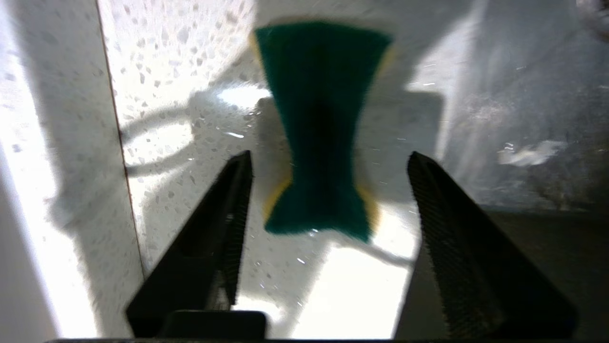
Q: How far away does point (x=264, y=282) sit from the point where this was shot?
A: Estimated at 18.2 cm.
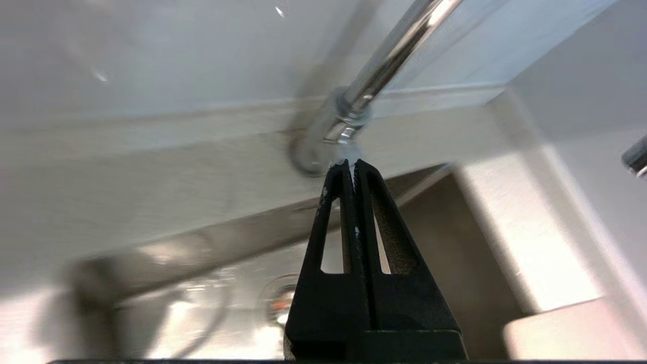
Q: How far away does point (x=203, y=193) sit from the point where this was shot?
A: Estimated at 33.4 cm.
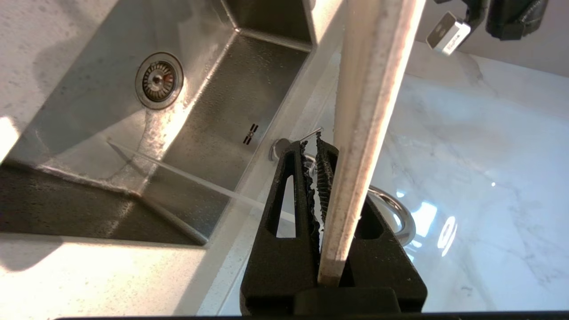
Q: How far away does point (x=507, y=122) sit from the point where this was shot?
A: Estimated at 66.0 cm.
